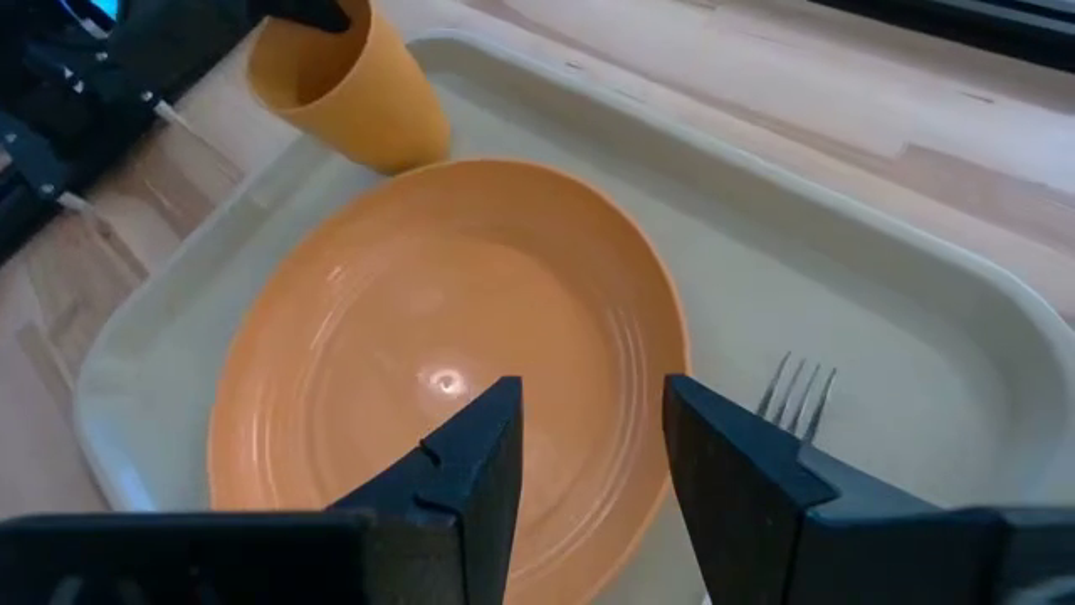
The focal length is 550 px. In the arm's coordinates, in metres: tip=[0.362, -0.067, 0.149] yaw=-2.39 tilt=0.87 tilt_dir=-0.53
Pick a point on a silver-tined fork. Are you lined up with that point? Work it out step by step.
Silver-tined fork: pixel (788, 399)
Going straight down, the gripper lands at: (678, 495)
Offset right in the picture ≈ 0.053 m
Offset up in the picture ≈ 0.039 m
Picture right, in the arm's axes = (cos(yaw), sin(yaw)) = (cos(-2.39), sin(-2.39)) = (-0.731, -0.683)
Picture up, in the arm's axes = (-sin(yaw), cos(yaw)) = (0.683, -0.731)
Move = offset right * picture right + offset up * picture up = 0.053 * (-0.731, -0.683) + 0.039 * (0.683, -0.731) = (-0.012, -0.065) m
New position = tip + move = (0.362, -0.067) + (-0.012, -0.065) = (0.350, -0.132) m
Length of the move = sqrt((-0.012)^2 + (-0.065)^2) = 0.066 m
Lined up (within 0.02 m)? 0.066 >= 0.02, so no
